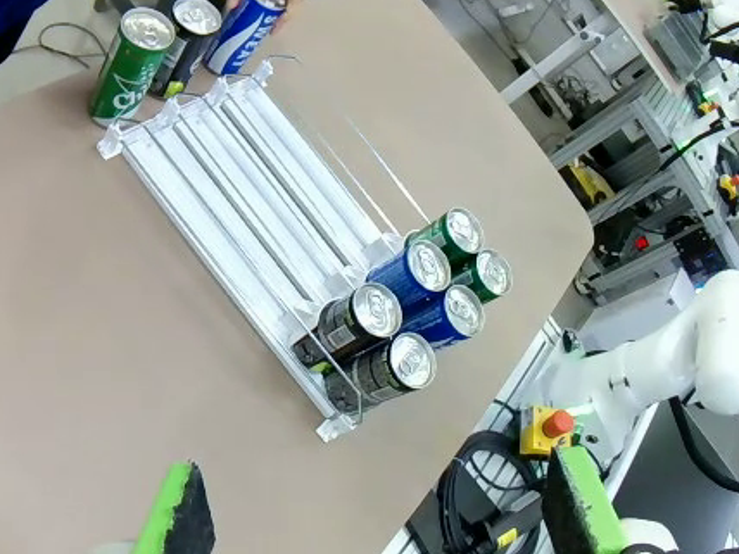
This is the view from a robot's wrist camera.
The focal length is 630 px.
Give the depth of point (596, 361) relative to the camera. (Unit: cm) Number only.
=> 101.0
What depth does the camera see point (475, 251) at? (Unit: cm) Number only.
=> 63.0
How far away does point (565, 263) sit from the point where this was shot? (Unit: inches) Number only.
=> 39.0
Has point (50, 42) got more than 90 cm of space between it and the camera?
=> Yes
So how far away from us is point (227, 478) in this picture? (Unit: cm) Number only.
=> 53.7
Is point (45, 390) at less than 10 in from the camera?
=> No
